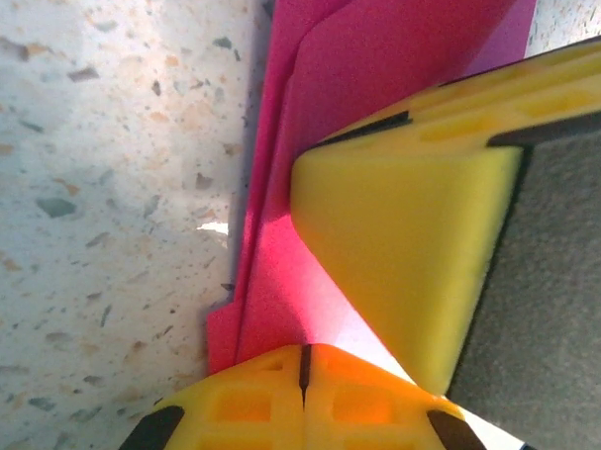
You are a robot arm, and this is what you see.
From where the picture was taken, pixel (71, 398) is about 6.0 cm away.
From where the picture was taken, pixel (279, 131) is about 6.7 cm away.
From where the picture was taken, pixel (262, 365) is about 7.7 cm away.
